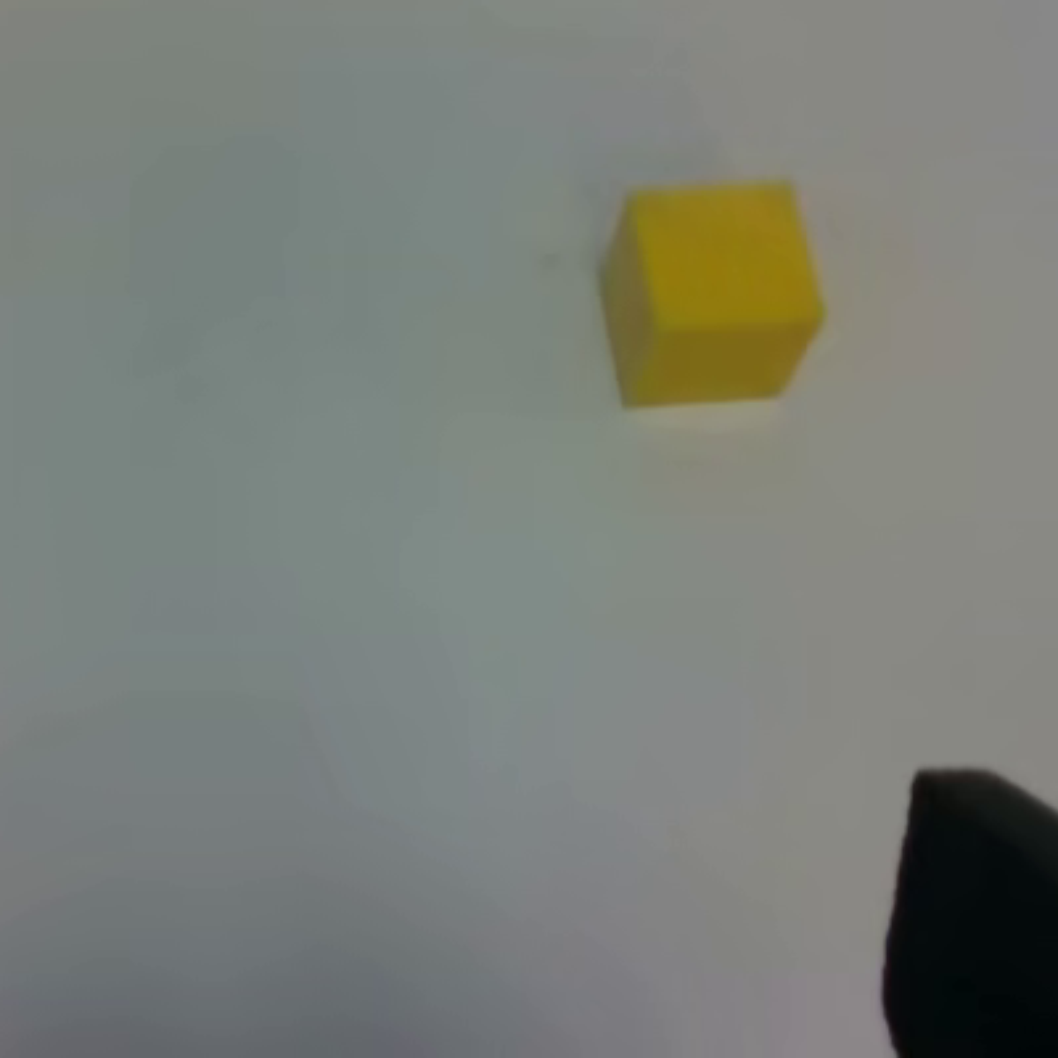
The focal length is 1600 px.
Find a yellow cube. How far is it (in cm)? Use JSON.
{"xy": [712, 292], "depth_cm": 35.4}
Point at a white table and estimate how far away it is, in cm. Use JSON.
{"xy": [115, 450], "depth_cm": 36.8}
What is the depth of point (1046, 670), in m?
0.353
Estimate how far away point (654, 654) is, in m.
0.349
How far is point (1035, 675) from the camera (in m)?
0.352
